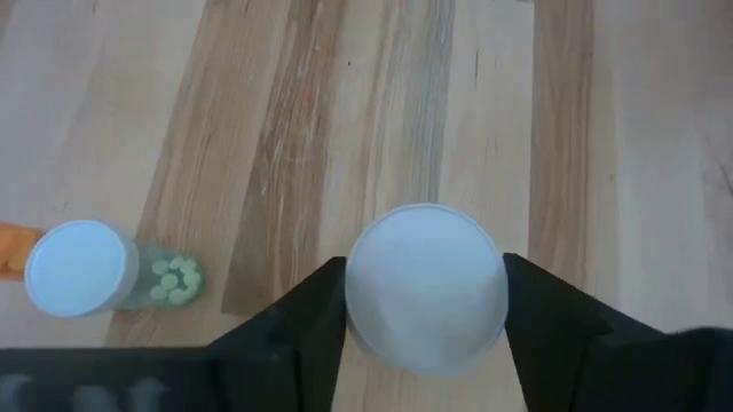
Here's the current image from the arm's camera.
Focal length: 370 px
Query: Specify the displacement of the fingertips to the white cap at 83,267, resolved along the gripper's left-right, up-down and forward-back axes.
(A) 0.088m to the left / 0.006m up / 0.009m back
(B) 0.088m to the right / 0.006m up / 0.009m back
Result: A
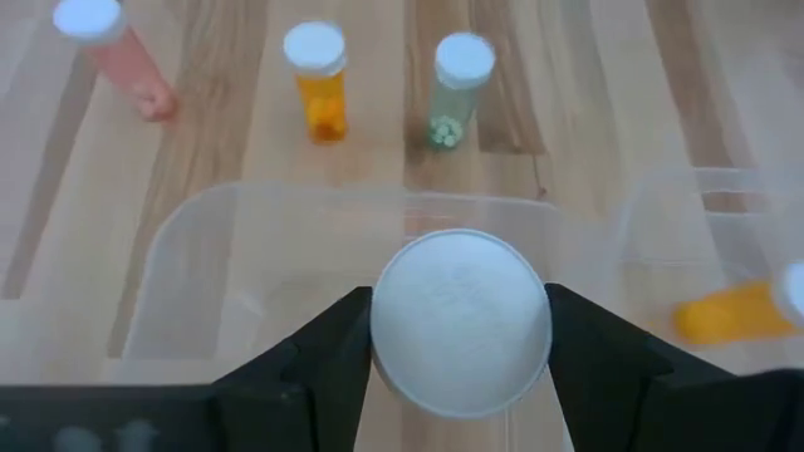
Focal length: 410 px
Query: Specify the displacement of the fingertips to the small white cap at 465,52, resolved along the gripper's left-right, up-down and forward-back axes.
(A) 0.017m to the right / 0.066m up / 0.101m forward
(B) 0.017m to the right / 0.066m down / 0.101m forward
Result: A
